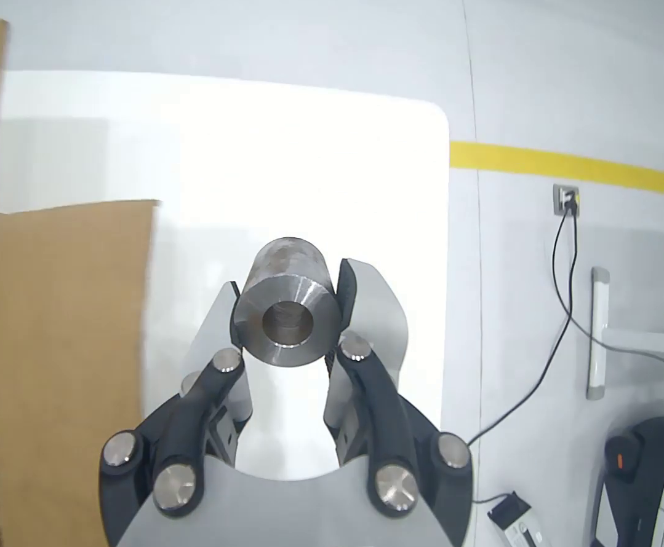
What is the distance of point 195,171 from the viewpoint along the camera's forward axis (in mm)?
317

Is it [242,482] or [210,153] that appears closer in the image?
[242,482]

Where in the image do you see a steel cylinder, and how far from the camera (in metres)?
(285, 308), 0.110 metres

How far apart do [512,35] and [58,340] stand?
1.656 m

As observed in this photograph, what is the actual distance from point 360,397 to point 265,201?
289 millimetres

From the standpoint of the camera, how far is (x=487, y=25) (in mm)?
1139

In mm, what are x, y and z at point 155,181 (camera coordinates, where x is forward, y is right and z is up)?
(307, -197, 100)

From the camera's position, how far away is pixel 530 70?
1.162 meters

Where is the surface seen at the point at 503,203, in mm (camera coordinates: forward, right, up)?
(1064, 585, 232)

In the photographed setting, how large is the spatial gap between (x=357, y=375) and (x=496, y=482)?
122.7cm

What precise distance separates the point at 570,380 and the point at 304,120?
126.5 centimetres

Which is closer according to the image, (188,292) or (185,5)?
(188,292)

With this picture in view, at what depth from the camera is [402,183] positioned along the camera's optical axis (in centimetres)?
37.1

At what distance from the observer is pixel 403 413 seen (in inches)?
2.96

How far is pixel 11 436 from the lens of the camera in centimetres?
13.9

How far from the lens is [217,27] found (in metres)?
0.899

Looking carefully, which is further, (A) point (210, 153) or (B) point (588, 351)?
(B) point (588, 351)

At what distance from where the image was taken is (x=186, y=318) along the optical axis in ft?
1.021
